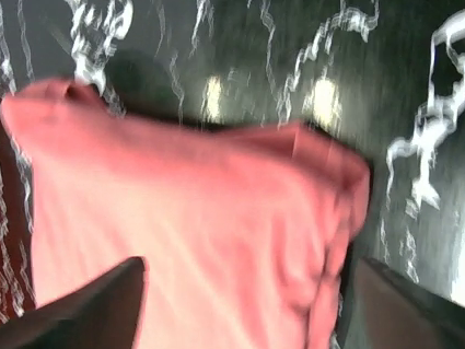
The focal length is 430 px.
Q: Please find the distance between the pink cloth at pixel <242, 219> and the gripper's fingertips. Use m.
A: 0.065 m.
